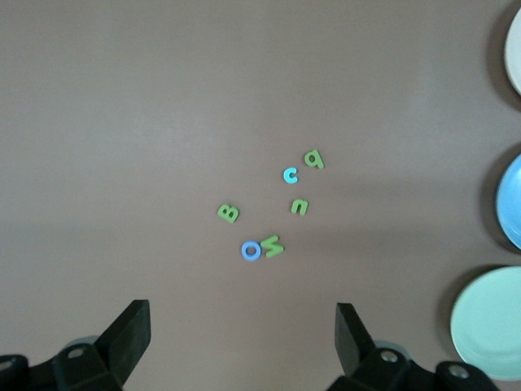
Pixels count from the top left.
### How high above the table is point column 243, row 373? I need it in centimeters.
0.0

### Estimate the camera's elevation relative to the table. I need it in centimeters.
52.4

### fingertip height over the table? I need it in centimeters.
36.9

